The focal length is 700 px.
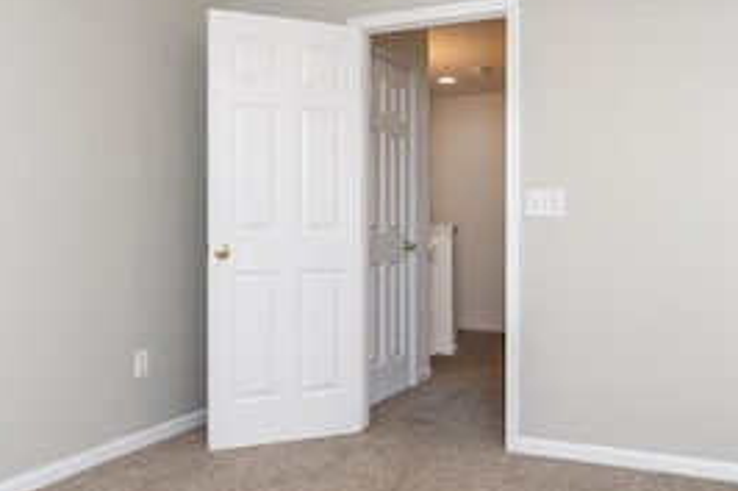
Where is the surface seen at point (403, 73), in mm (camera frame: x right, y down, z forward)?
(229, -1085, 4292)

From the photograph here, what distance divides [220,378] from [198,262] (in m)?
0.74

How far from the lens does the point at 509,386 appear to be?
126 inches

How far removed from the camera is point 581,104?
304cm

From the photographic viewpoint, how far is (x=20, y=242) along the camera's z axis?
2764 millimetres

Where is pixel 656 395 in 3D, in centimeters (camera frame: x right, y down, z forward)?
(122, 62, 293)

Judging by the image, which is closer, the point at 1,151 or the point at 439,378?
the point at 1,151

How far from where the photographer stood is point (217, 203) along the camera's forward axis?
10.8 feet

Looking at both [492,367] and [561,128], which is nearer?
[561,128]

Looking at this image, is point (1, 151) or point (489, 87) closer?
point (1, 151)

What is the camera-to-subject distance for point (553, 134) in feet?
10.2

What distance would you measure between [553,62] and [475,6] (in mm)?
465

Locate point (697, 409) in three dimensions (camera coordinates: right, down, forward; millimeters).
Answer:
(1362, 665, 2856)

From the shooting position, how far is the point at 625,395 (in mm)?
2992

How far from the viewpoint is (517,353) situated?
319 centimetres

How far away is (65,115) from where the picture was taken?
293 cm

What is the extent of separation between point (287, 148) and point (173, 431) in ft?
4.97

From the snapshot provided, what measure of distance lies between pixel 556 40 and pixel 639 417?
5.55ft

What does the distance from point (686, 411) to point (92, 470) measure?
8.21 feet

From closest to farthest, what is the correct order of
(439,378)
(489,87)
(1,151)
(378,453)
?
(1,151)
(378,453)
(439,378)
(489,87)

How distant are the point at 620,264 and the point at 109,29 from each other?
2.49 metres

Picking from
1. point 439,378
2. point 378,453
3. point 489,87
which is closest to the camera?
point 378,453

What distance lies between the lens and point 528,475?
290 centimetres
